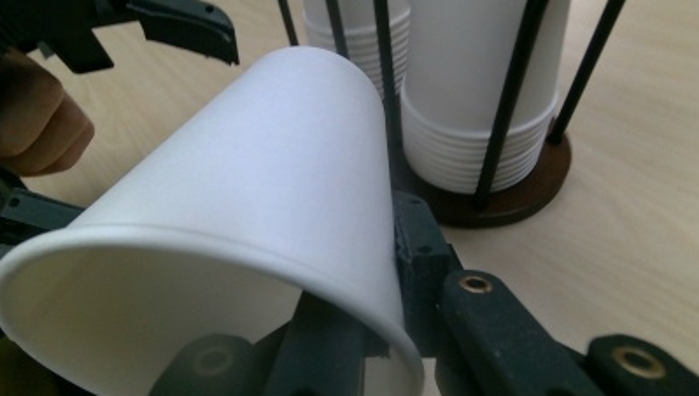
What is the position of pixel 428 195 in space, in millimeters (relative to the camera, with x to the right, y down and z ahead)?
(43, -1, 208)

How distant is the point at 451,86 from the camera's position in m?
0.160

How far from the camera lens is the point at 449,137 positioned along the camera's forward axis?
177mm

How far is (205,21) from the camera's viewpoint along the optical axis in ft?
0.456

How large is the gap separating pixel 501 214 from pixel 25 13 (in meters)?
0.213

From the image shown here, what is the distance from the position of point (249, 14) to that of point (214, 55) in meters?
0.272

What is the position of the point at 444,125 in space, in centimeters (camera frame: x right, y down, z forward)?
(4.4, -3.3, 17.5)

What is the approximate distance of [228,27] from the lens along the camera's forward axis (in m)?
0.140

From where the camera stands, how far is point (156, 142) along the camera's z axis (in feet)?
0.944

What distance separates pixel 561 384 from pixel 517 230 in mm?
168

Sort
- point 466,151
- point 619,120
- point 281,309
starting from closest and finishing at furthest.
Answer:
point 281,309 → point 466,151 → point 619,120

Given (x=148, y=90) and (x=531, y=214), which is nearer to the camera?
(x=531, y=214)

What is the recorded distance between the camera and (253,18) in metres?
0.383

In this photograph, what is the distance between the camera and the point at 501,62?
5.69 inches

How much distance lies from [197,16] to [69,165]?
0.117 metres

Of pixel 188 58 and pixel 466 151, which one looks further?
pixel 188 58

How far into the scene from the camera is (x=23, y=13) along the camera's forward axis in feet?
0.429
